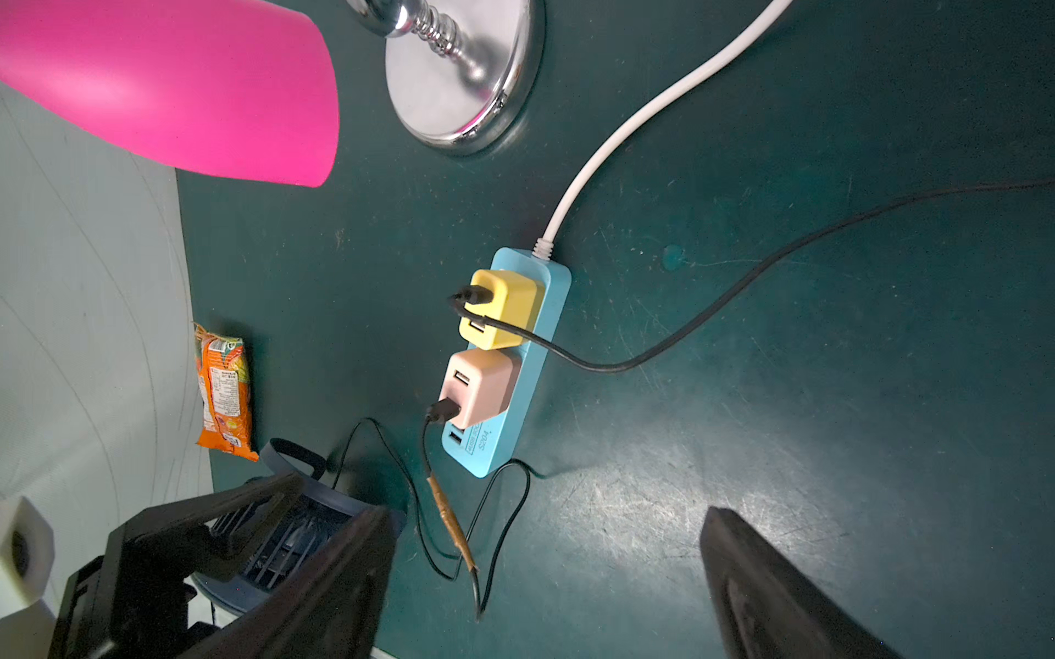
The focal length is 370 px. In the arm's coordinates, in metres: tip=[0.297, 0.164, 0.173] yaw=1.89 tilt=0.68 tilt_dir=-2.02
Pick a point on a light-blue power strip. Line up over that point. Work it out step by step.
Light-blue power strip: at (528, 364)
Going straight down, the gripper lands at: (666, 404)
Gap right in the picture: about -0.091 m
Gap up in the picture: about 0.021 m
Picture right, in the arm's axes = (cos(yaw), sin(yaw)) = (cos(1.89), sin(1.89)) = (-0.314, 0.949)
Picture up, in the arm's axes = (-sin(yaw), cos(yaw)) = (-0.949, -0.314)
Move = gap right * picture right + gap up * picture up = -0.091 * (-0.314, 0.949) + 0.021 * (-0.949, -0.314) = (0.009, -0.093) m
Target = tip + move = (0.297, 0.164) + (0.009, -0.093) = (0.306, 0.071) m
Distance to move = sqrt(0.009^2 + (-0.093)^2) = 0.093 m
Lined up before the move (within 0.02 m)? 0.093 >= 0.02, so no
